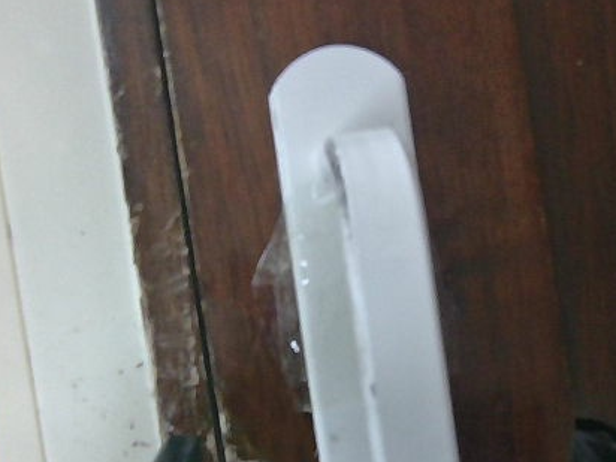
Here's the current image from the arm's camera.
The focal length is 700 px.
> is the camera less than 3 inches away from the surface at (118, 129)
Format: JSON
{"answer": false}
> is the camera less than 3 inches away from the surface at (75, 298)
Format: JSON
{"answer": false}
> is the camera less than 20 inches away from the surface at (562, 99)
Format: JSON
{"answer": true}
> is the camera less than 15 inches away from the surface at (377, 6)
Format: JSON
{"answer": true}
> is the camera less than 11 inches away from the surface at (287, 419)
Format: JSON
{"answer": true}
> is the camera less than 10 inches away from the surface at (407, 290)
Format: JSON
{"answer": true}
